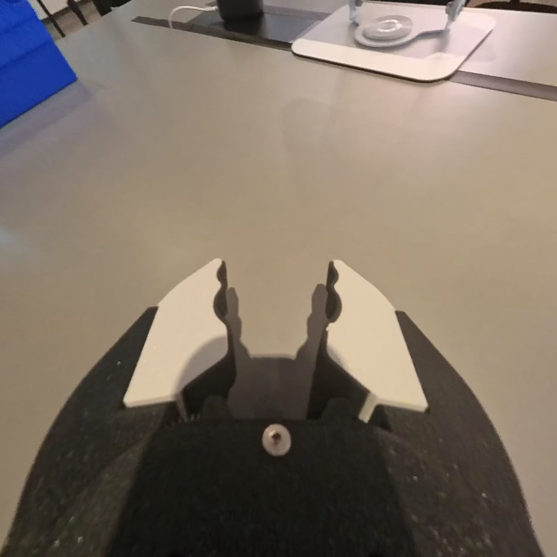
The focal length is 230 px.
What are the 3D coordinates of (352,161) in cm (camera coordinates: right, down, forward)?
(7.3, -11.5, 23.0)

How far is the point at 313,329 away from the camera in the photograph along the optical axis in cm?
16.4

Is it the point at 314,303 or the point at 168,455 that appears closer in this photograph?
the point at 168,455

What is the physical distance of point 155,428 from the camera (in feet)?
0.177

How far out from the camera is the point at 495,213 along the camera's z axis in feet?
0.600

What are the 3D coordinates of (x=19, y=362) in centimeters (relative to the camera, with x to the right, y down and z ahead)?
(-20.5, 6.6, 18.5)

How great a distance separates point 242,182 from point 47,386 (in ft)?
0.764

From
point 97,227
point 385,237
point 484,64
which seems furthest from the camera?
point 484,64

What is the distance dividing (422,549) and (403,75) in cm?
38.7

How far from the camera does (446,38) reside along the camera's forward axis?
0.294 meters

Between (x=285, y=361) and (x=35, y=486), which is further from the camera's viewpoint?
(x=285, y=361)

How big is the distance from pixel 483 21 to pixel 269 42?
0.288 metres

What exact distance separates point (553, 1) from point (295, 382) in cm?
309.8

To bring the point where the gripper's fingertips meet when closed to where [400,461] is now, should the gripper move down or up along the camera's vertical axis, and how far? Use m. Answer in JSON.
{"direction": "down", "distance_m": 0.046}

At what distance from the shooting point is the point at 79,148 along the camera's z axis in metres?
0.310

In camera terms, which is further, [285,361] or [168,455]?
[285,361]

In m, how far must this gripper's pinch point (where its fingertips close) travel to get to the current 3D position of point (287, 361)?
0.067

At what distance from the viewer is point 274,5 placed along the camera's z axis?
43.0cm

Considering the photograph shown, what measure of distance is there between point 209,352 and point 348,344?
44 mm

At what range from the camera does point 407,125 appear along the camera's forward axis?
241mm

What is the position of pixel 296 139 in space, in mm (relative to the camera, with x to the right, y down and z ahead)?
(19, -152, 256)

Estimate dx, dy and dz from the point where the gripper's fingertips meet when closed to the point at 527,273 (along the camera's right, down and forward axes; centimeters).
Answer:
(17.0, 0.6, 1.6)

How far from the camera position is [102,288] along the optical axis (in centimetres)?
20.5

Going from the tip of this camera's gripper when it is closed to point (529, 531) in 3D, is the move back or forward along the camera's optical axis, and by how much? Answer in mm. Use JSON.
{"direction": "back", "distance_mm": 102}

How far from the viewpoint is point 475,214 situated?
18.5 centimetres

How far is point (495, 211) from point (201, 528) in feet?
0.827

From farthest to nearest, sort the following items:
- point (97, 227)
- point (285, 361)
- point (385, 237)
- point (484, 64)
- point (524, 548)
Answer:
point (484, 64) → point (97, 227) → point (385, 237) → point (285, 361) → point (524, 548)
